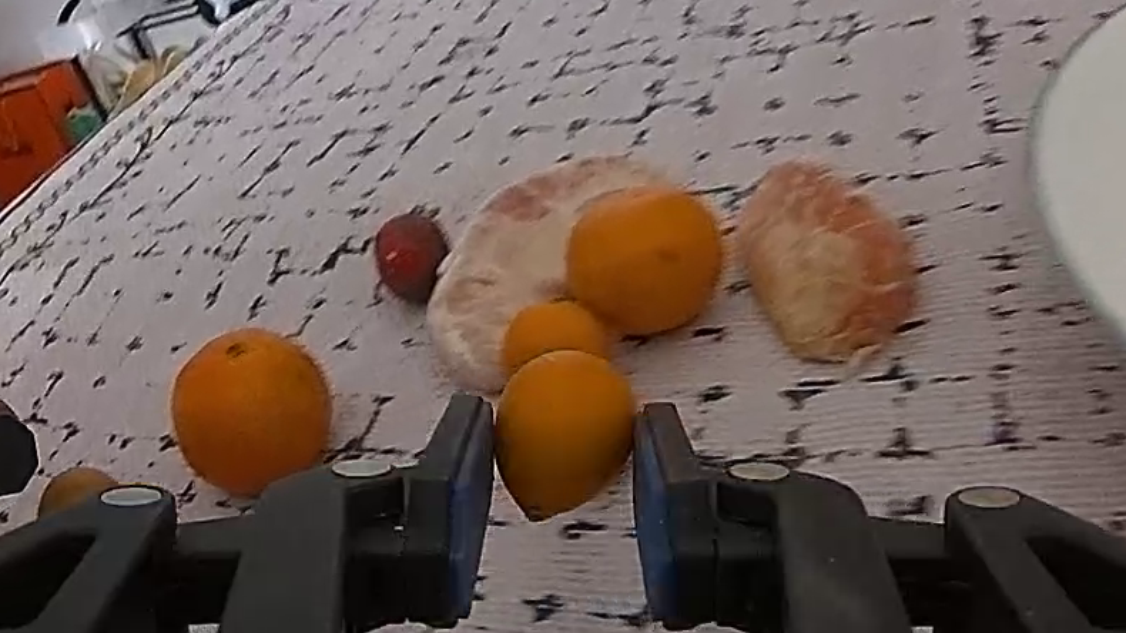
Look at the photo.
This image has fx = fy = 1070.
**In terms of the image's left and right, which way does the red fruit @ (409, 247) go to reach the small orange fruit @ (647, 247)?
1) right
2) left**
1

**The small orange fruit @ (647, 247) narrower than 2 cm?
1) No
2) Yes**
1

